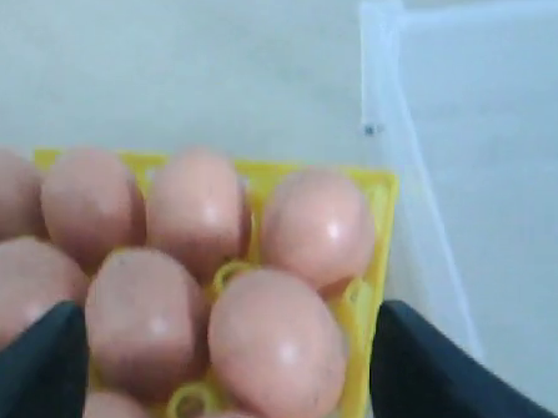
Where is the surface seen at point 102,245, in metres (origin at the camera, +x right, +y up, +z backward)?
(-0.072, -0.015, -0.249)

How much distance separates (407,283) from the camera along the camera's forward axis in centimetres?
27.4

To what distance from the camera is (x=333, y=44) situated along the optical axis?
16.28 inches

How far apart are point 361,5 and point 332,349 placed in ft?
0.96

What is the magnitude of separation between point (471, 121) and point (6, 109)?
307 millimetres

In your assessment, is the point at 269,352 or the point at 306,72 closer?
the point at 269,352

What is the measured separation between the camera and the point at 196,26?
461 mm

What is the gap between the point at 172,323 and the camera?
0.20 metres

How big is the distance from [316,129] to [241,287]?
0.18 meters

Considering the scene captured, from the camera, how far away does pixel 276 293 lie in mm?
192

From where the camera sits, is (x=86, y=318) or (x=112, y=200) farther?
(x=112, y=200)

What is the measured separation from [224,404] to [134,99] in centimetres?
26.2

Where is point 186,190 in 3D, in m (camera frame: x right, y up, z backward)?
(-0.035, 0.007, -0.232)

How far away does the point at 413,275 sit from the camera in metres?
0.28

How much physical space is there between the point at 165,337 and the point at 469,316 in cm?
13.0

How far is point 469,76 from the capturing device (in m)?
0.36

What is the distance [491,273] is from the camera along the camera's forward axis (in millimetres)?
274

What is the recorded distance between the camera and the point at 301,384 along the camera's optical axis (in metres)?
0.19

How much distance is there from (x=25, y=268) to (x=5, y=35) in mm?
360

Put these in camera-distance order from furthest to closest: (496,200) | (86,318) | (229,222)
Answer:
(496,200) → (229,222) → (86,318)

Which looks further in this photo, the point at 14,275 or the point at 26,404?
the point at 14,275

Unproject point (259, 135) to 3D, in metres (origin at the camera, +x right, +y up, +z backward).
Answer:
(-0.012, 0.043, -0.359)

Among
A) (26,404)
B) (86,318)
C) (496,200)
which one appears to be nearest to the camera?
(26,404)
